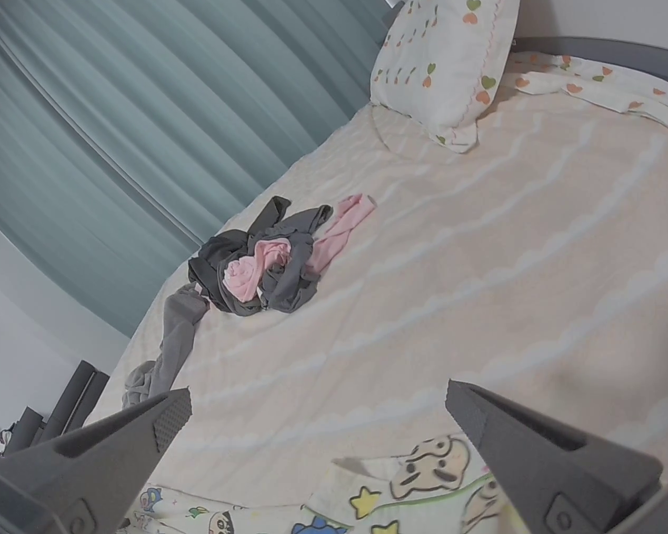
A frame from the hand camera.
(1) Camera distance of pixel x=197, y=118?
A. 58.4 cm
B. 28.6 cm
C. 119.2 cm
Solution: C. 119.2 cm
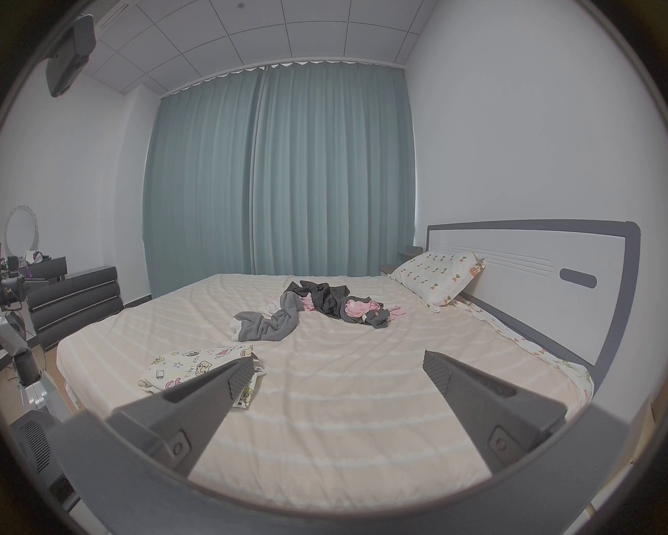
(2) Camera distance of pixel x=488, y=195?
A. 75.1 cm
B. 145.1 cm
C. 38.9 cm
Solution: A. 75.1 cm
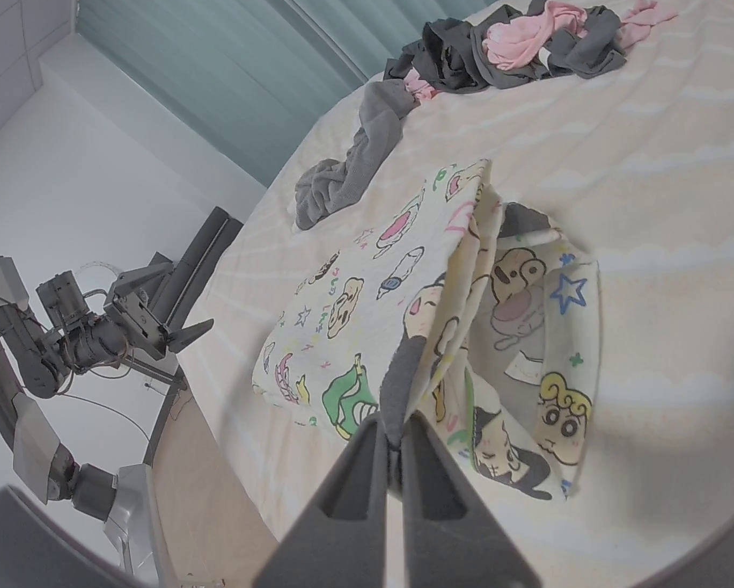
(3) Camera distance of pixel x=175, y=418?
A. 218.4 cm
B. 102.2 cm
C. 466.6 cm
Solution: A. 218.4 cm
